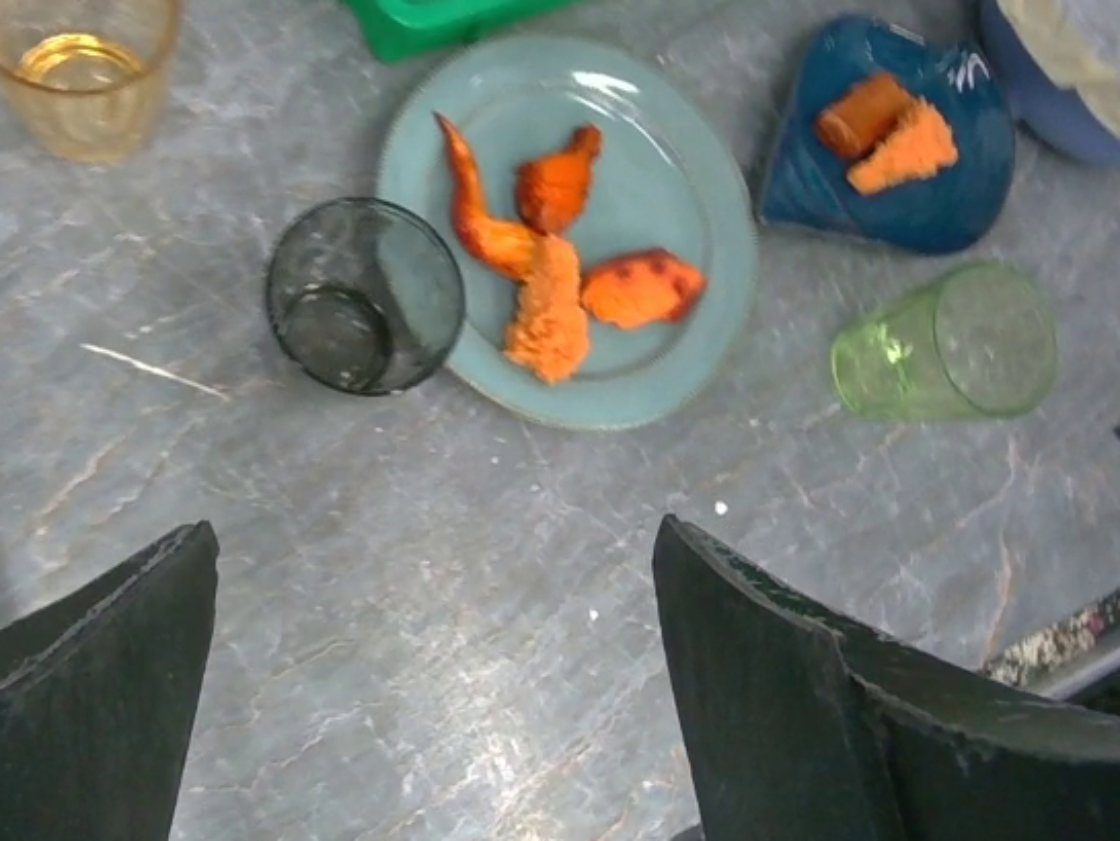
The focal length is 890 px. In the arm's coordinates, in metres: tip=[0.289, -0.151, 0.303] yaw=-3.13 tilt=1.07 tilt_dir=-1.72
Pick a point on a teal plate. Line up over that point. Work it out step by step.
Teal plate: pixel (527, 87)
Going straight down, the gripper lands at: (276, 573)
Gap right in the picture ≈ 0.125 m
Gap up in the picture ≈ 0.261 m
Picture right, in the arm's axes = (cos(yaw), sin(yaw)) = (cos(-3.13), sin(-3.13)) = (-1.000, -0.012)
Picture up, in the arm's axes = (-sin(yaw), cos(yaw)) = (0.012, -1.000)
Move = gap right × picture right + gap up × picture up = 0.125 × (-1.000, -0.012) + 0.261 × (0.012, -1.000) = (-0.122, -0.263) m
New position = tip + move = (0.289, -0.151) + (-0.122, -0.263) = (0.167, -0.414) m
Distance to move = √((-0.122)² + (-0.263)²) = 0.290 m
Lined up before the move (within 0.02 m)? 0.290 ≥ 0.02, so no
